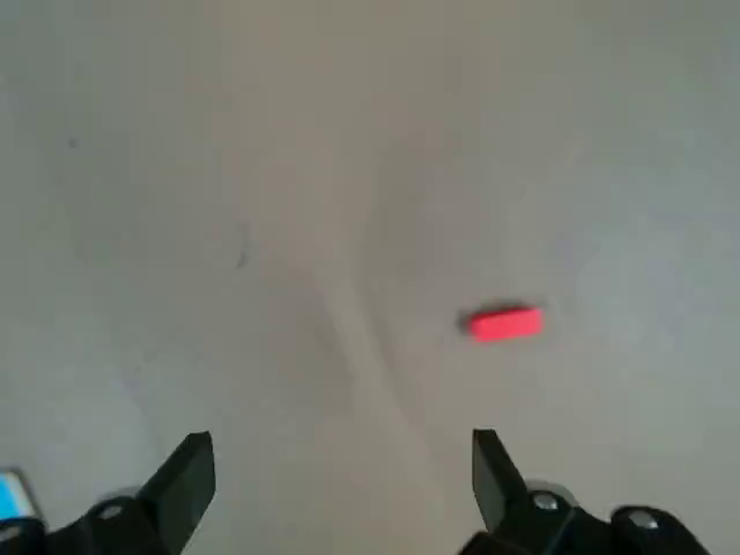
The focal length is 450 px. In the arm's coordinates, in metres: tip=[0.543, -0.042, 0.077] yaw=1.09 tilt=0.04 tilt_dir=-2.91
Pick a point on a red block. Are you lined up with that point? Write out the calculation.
Red block: at (517, 323)
Where the gripper would land: (359, 374)
Offset right in the picture ≈ 0.077 m
Offset up in the picture ≈ 0.028 m
Picture right, in the arm's axes = (cos(yaw), sin(yaw)) = (cos(1.09), sin(1.09)) = (0.462, 0.887)
Picture up, in the arm's axes = (-sin(yaw), cos(yaw)) = (-0.887, 0.462)
Move = offset right * picture right + offset up * picture up = 0.077 * (0.462, 0.887) + 0.028 * (-0.887, 0.462) = (0.011, 0.081) m
Target = tip + move = (0.543, -0.042) + (0.011, 0.081) = (0.554, 0.039) m
Length of the move = sqrt(0.011^2 + 0.081^2) = 0.082 m
Lined up (within 0.02 m)? 0.082 >= 0.02, so no
